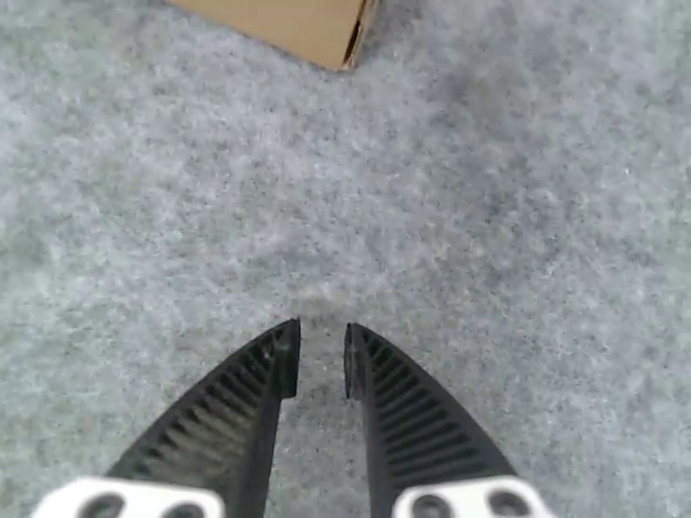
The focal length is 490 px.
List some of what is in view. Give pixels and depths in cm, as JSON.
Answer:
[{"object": "cardboard box", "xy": [292, 23], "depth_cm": 12.9}]

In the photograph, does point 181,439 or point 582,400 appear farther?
point 582,400

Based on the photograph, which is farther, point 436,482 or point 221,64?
point 221,64

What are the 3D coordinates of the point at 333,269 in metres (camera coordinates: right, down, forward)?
(-0.006, 0.003, 0.140)

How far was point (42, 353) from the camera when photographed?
0.424ft

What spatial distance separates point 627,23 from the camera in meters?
0.16

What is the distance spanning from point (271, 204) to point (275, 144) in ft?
0.06

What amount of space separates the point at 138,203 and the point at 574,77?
0.447 feet

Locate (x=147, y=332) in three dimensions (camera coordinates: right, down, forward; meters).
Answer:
(-0.056, 0.020, 0.133)

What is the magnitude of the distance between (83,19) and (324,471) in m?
0.14

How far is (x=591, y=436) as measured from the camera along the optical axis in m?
0.15

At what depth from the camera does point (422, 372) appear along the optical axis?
0.11 metres

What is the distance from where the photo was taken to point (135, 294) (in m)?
0.13

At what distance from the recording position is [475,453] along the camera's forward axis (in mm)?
85

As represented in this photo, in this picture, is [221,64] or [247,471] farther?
[221,64]

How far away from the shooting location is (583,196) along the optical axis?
15.1cm

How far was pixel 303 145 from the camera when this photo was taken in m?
0.14

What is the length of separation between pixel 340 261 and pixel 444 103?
0.06 metres
